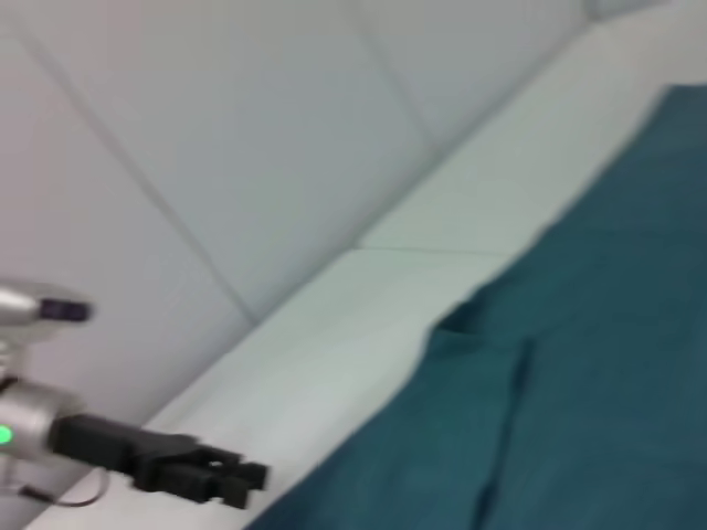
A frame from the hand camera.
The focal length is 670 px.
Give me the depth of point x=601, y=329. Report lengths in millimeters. About 481 millimeters.
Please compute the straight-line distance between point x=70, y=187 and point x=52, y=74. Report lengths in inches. I'd say 5.1 inches.
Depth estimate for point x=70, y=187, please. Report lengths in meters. Roughly 0.798 meters.
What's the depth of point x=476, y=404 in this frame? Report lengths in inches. 19.0 inches.
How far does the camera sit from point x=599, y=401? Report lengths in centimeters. That's 42.5 centimeters.
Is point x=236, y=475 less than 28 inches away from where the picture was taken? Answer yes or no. yes
